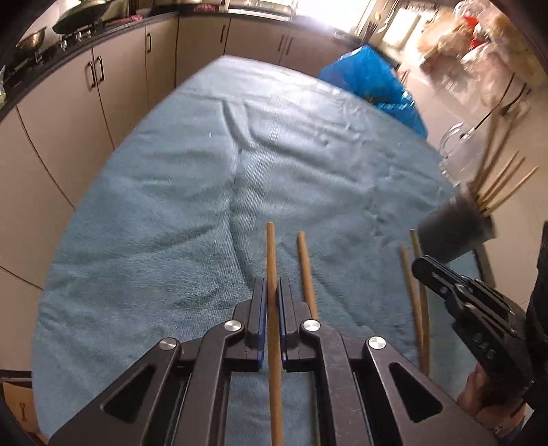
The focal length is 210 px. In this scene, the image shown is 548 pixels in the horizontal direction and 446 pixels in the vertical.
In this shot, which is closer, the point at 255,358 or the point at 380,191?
the point at 255,358

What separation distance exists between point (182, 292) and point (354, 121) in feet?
1.248

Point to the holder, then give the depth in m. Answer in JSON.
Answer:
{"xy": [452, 233], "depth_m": 0.184}

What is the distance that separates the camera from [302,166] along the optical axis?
22.9 centimetres

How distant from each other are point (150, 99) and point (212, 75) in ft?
3.574

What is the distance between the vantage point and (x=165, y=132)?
20.1cm

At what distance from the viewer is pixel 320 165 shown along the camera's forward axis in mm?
238

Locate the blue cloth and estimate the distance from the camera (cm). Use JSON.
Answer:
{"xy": [192, 192], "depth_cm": 17.5}

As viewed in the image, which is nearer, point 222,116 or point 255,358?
point 255,358

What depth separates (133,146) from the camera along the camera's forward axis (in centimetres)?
18.0

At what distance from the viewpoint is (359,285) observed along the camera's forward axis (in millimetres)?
178

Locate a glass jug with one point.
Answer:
[459, 154]

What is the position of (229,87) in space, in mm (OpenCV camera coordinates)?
(-69, -228, 279)

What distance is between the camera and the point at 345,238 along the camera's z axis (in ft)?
0.647

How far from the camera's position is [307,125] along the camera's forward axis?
0.899 feet

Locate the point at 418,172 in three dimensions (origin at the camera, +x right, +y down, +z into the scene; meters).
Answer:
(0.283, -0.111, 0.325)

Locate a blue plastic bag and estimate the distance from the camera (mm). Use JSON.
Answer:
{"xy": [370, 82], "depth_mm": 560}

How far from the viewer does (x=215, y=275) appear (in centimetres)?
14.9

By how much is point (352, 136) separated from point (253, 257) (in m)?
0.263

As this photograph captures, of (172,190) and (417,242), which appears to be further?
(417,242)

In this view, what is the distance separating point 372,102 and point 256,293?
0.836 m
